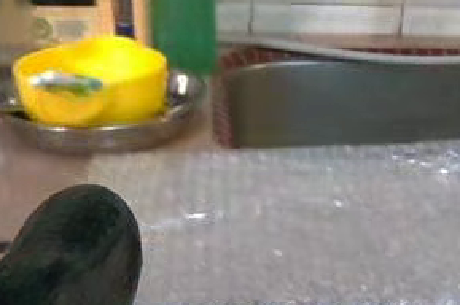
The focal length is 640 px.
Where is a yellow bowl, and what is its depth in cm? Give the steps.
Location: (140, 73)
Edges: (17, 89), (166, 74)
Apparent span = √((166 − 17)² + (89 − 74)²) = 150 px
Physical span ≈ 10.1 cm
Depth = focal length × physical span ÷ apparent span = 640 × 10.1 ÷ 150 = 43.1 cm
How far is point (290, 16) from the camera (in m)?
0.795
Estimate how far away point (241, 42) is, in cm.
73.3
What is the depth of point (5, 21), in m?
0.552
